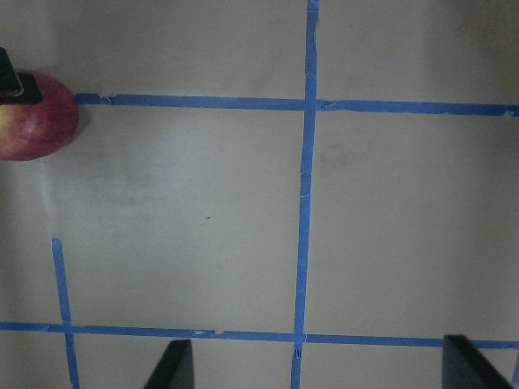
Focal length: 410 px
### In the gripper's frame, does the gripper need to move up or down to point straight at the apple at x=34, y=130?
Up.

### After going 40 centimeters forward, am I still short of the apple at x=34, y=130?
No.

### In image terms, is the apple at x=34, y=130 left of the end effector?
Yes.

